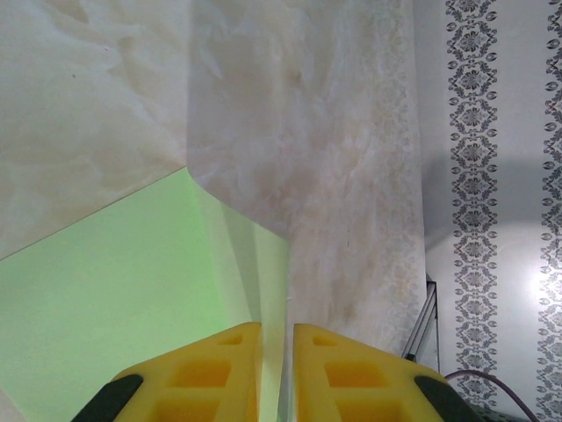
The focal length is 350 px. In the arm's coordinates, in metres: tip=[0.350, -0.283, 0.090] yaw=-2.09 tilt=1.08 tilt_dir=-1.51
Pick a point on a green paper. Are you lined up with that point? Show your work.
Green paper: at (156, 272)
Where the gripper would land if it went straight down: (119, 306)
Offset right in the picture ≈ 0.017 m
Offset up in the picture ≈ 0.011 m
Picture right, in the arm's axes = (cos(yaw), sin(yaw)) = (cos(-2.09), sin(-2.09)) = (-0.496, -0.868)
Picture up, in the arm's axes = (-sin(yaw), cos(yaw)) = (0.868, -0.496)
Move = offset right × picture right + offset up × picture up = 0.017 × (-0.496, -0.868) + 0.011 × (0.868, -0.496) = (0.001, -0.020) m
Target = tip + move = (0.350, -0.283) + (0.001, -0.020) = (0.351, -0.303) m
Length of the move = √(0.001² + (-0.020)²) = 0.02002 m
Lined up (within 0.02 m)? 0.02002 ≥ 0.02, so no
